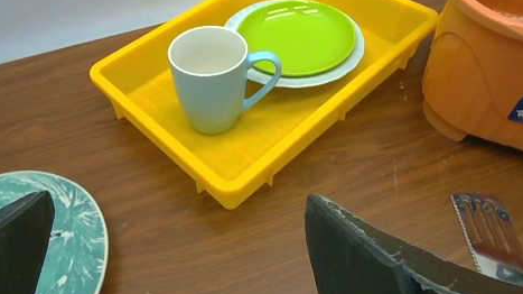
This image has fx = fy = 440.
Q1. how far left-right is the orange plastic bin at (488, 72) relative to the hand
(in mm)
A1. Right 272 mm

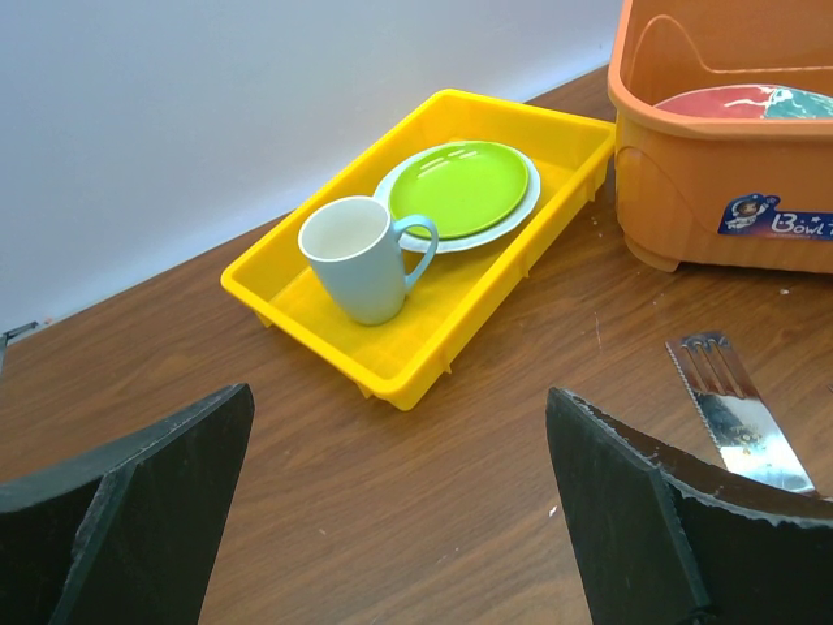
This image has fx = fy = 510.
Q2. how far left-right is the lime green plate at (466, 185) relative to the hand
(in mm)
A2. Right 55 mm

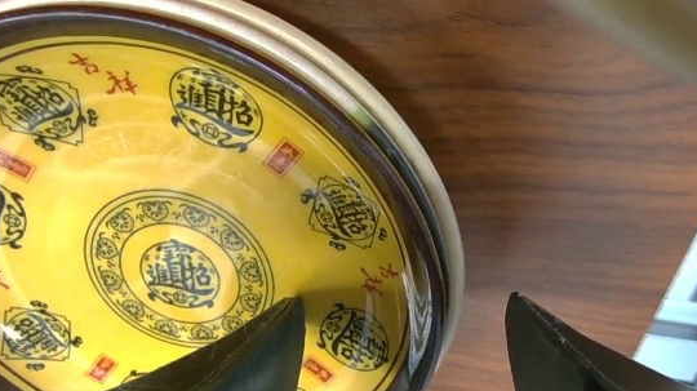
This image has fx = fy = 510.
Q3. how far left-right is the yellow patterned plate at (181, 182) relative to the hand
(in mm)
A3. Left 56 mm

